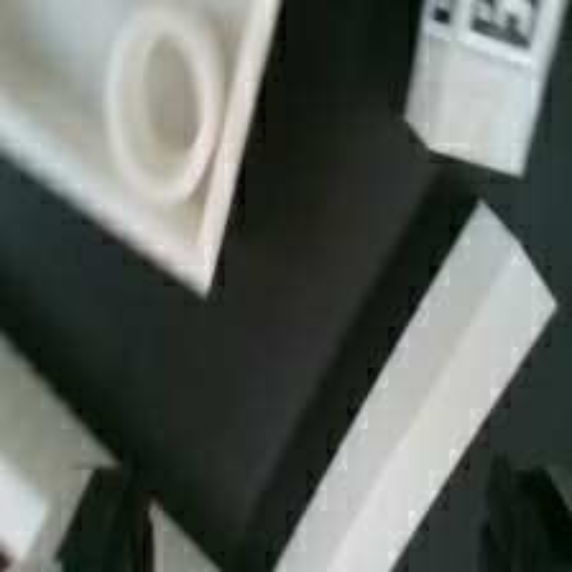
1. The spot at pixel 192,169 vs the spot at pixel 167,545, which is nearer the lens?
the spot at pixel 192,169
2. how far apart the spot at pixel 37,264 and the spot at pixel 397,192
14.8 cm
3. Could you estimate how far the spot at pixel 62,473 is from the camera?
16.7 cm
4. Which is further off, the spot at pixel 478,116 or the spot at pixel 466,297?
the spot at pixel 466,297
5. Need depth of the spot at pixel 37,264 from the camera.
16.7 cm
6. Where along the depth axis is the spot at pixel 397,192, counting from the camera?
16.1 cm
7. Give the 3D distance separating the spot at pixel 192,169 and the spot at pixel 62,473.
9.8 cm
8. What distance is there between the spot at pixel 478,116 and the spot at pixel 466,297?
4.0 cm
